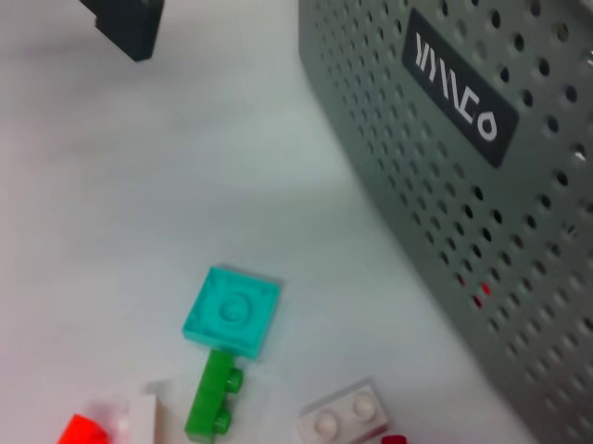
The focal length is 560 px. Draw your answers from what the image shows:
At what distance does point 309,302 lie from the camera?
0.24 m

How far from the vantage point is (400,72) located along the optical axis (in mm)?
197

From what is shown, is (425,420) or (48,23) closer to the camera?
(425,420)

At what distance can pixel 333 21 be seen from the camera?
0.24 meters

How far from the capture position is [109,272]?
0.821 feet

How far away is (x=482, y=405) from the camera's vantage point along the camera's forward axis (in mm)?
221

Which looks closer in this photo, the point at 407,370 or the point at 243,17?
the point at 407,370

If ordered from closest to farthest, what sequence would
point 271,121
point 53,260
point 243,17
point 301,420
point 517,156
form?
point 517,156 → point 301,420 → point 53,260 → point 271,121 → point 243,17

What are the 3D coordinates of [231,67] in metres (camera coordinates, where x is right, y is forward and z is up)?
(-0.041, 0.328, 0.092)

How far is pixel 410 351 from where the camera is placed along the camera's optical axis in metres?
0.23

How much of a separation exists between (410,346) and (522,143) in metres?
0.11

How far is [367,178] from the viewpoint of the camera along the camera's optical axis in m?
0.26

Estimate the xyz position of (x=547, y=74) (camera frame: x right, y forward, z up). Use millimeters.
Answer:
(57, 132, 35)

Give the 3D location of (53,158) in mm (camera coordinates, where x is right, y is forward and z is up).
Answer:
(-126, 287, 34)

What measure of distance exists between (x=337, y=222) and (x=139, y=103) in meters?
0.13

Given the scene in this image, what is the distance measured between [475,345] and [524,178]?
9.0 centimetres

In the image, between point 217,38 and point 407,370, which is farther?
point 217,38

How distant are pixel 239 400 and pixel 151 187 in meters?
0.12

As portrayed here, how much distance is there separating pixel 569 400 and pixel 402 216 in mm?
96

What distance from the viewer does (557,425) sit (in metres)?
0.19

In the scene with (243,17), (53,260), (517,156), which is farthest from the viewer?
(243,17)

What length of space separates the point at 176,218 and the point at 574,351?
0.581 ft

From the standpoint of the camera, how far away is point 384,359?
0.23 meters
